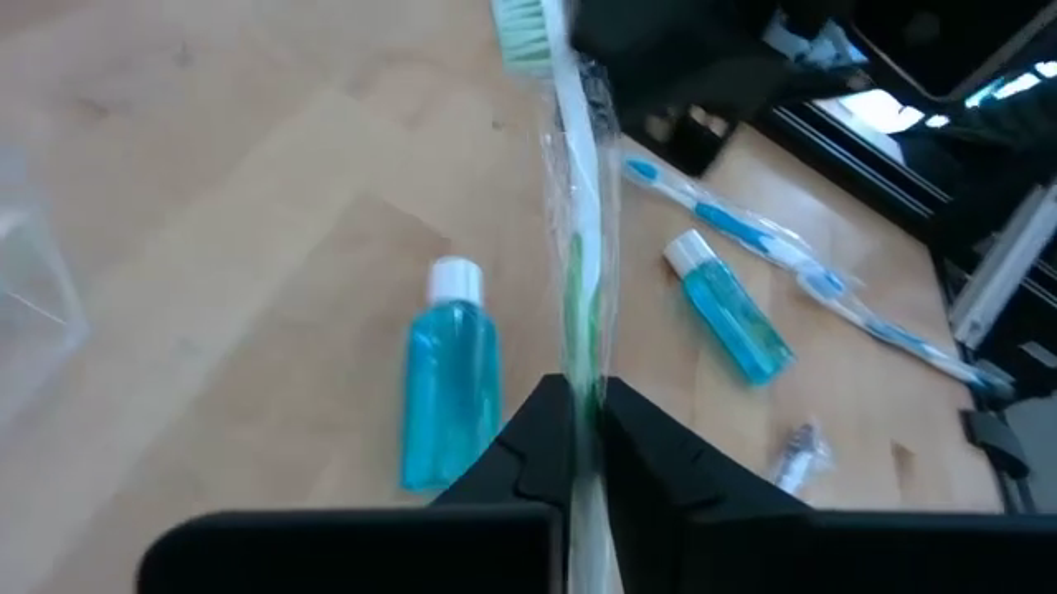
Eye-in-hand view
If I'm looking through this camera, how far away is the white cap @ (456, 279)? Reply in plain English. Roughly 21.5 cm.
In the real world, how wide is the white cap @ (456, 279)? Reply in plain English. 2.1 cm, roughly.
